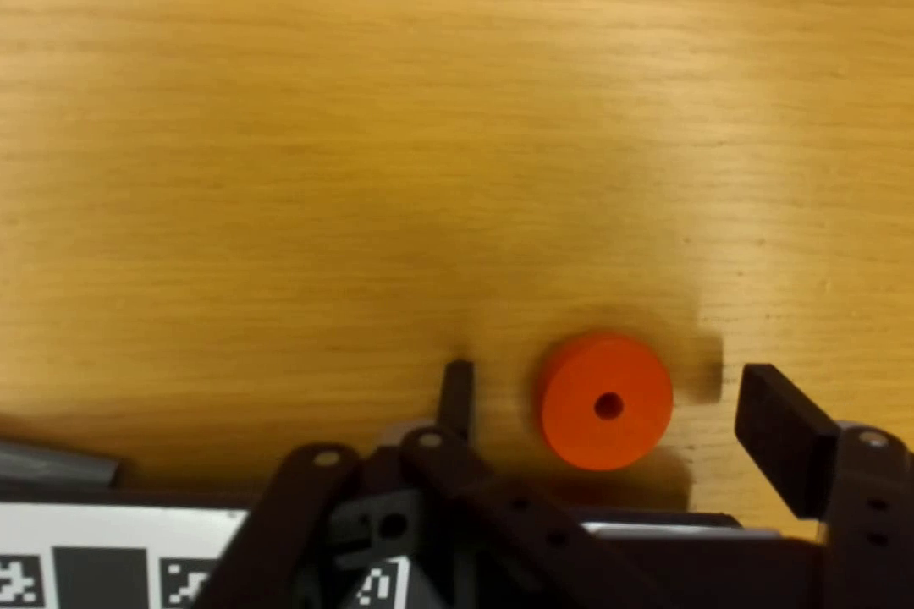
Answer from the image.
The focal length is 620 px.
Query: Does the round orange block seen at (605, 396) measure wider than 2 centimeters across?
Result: yep
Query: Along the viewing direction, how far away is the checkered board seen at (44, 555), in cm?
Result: 14.0 centimeters
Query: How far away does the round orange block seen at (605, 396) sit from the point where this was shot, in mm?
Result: 166 millimeters
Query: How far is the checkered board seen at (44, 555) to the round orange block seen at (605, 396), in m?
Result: 0.137 meters
